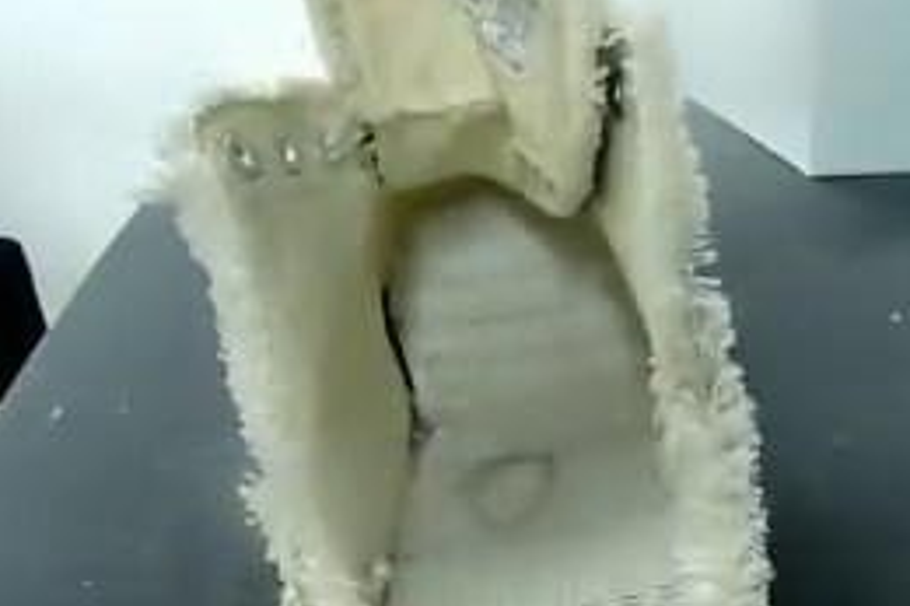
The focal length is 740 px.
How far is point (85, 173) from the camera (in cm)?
133.6
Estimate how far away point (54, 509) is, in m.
0.171
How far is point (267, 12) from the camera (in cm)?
122.6
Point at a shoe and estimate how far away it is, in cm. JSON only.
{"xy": [502, 492], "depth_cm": 15.7}
